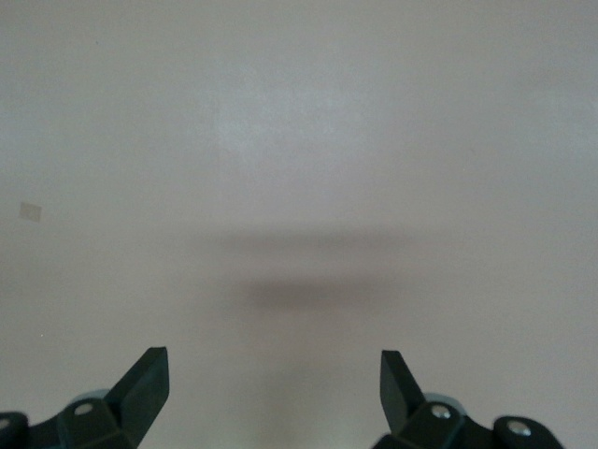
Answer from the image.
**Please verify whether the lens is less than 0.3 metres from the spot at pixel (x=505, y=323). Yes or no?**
No

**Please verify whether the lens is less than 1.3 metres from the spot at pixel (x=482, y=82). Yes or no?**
Yes

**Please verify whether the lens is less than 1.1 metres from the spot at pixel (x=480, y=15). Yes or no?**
Yes

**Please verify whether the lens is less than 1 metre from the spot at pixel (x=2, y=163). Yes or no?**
Yes

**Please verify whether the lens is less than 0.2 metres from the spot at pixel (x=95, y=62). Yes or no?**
No

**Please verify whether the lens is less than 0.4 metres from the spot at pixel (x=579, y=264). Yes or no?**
No

